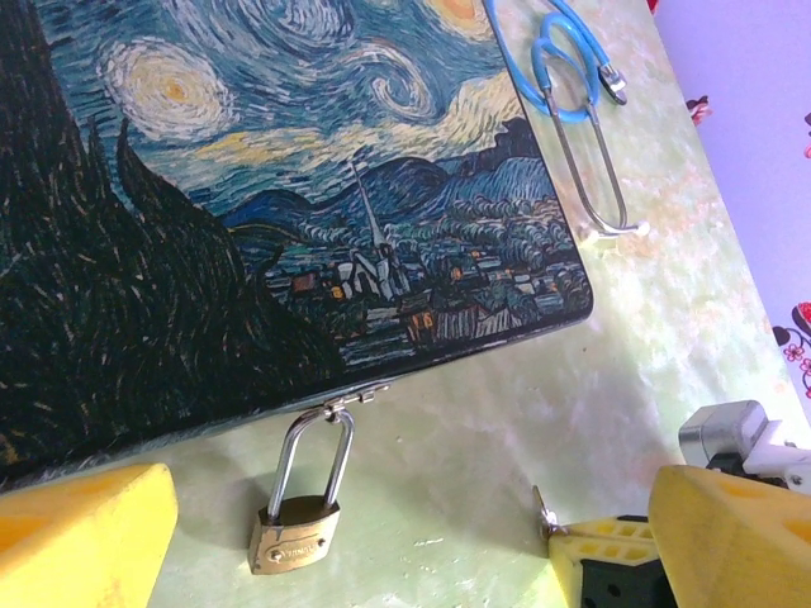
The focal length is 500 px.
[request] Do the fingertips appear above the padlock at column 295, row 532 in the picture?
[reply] Yes.
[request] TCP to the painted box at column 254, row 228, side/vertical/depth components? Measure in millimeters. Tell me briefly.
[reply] Roughly 43 millimeters left, 24 millimeters up and 58 millimeters forward.
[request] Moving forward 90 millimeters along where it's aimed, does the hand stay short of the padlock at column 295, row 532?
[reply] No.
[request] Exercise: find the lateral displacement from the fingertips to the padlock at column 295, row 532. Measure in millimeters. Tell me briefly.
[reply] Looks like 41 millimeters left.
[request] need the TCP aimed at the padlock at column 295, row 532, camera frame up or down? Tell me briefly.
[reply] Should be down.
